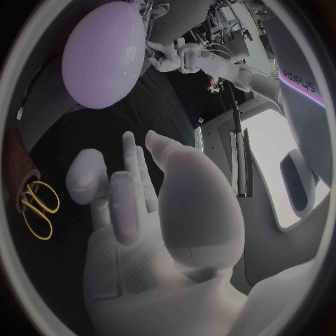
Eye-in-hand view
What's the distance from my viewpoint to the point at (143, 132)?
Approximately 1004 mm.

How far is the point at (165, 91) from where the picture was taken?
Approximately 1819 mm.

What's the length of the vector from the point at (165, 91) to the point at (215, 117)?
Approximately 1761 mm.

